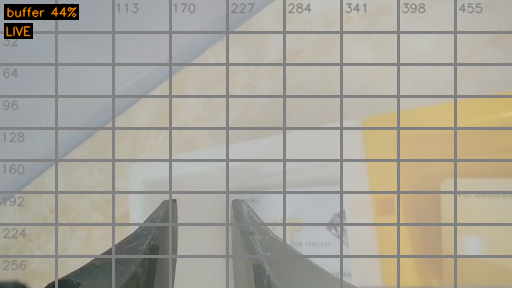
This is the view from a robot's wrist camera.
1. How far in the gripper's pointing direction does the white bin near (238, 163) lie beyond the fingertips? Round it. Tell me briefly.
3 cm along the approach axis.
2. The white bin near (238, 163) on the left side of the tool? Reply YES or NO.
NO.
